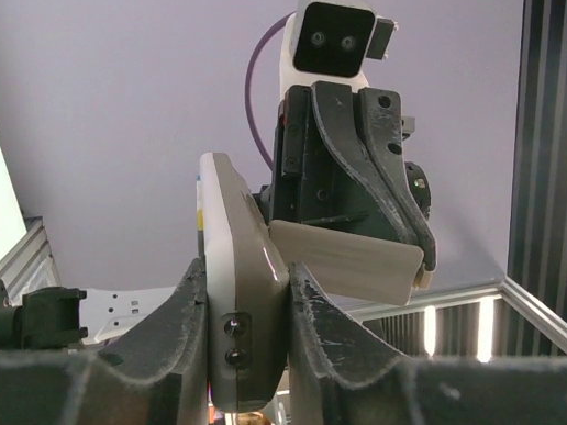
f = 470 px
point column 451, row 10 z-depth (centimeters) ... 84.4
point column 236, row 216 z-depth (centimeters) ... 12.3
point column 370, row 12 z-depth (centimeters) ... 26.5
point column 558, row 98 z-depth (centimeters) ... 239.4
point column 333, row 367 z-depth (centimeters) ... 7.2
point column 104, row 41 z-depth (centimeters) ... 76.8
